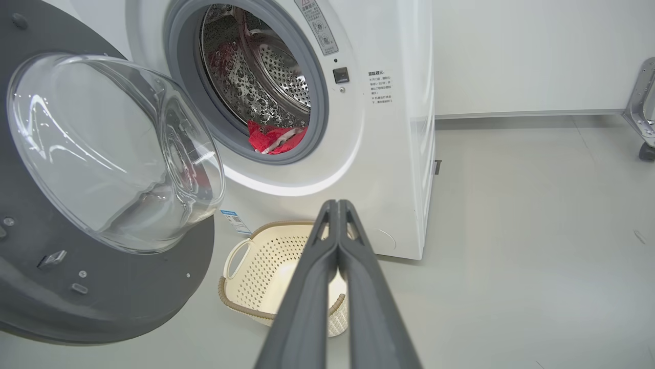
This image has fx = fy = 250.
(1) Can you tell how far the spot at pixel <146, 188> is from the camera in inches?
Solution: The spot at pixel <146, 188> has a depth from the camera of 11.1 inches.
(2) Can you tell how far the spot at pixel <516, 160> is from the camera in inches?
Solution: The spot at pixel <516, 160> has a depth from the camera of 26.4 inches.
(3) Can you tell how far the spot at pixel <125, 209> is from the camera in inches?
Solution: The spot at pixel <125, 209> has a depth from the camera of 10.3 inches.
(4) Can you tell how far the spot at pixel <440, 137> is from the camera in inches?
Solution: The spot at pixel <440, 137> has a depth from the camera of 33.3 inches.
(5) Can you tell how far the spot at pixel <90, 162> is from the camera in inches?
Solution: The spot at pixel <90, 162> has a depth from the camera of 9.4 inches.
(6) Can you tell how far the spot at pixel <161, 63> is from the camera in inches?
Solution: The spot at pixel <161, 63> has a depth from the camera of 17.4 inches.
